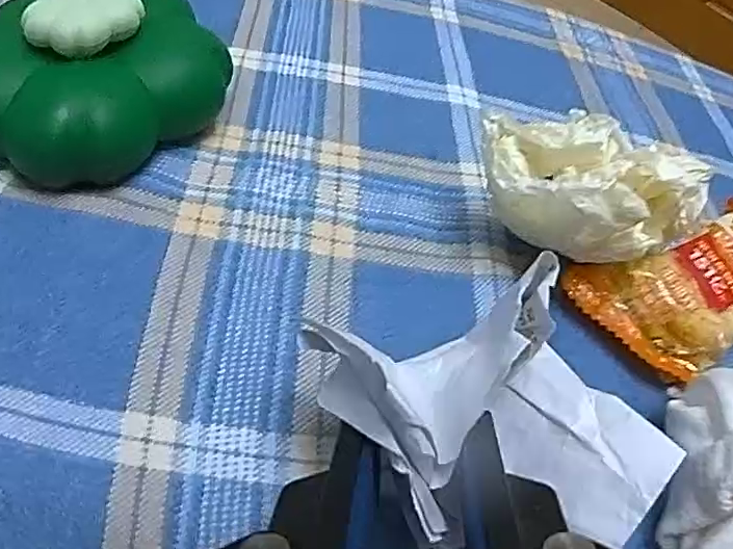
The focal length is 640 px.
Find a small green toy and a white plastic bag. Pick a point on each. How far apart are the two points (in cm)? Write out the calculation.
Small green toy: at (124, 75), depth ≈ 16.3 cm
White plastic bag: at (580, 192), depth ≈ 16.1 cm
Offset in the image plane ≈ 13.1 cm
Depth offset = 16.3 − 16.1 = 0.2 cm
Straight-line distance = √(offset in the image plane² + depth offset²) = √(13.1² + 0.2²) = 13.1 cm
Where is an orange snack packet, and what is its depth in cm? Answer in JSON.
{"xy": [679, 305], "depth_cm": 17.9}
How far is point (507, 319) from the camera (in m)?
0.12
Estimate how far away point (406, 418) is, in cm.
10.6
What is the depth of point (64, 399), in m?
0.13
